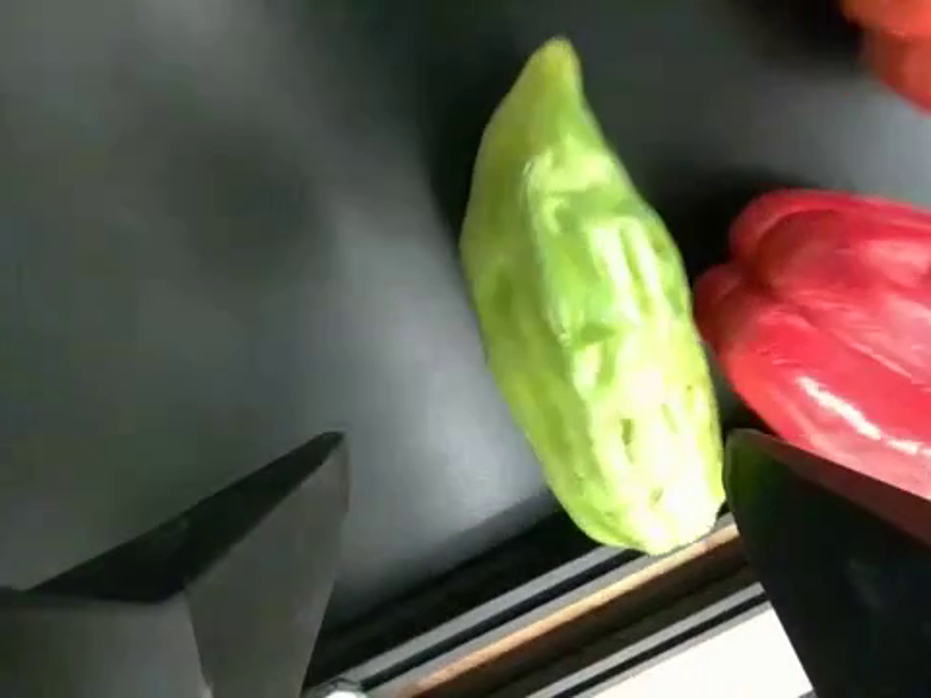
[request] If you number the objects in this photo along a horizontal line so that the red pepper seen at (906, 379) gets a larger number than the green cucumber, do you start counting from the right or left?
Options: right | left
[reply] left
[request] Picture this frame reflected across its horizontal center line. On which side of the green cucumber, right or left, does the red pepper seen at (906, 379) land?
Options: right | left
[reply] right
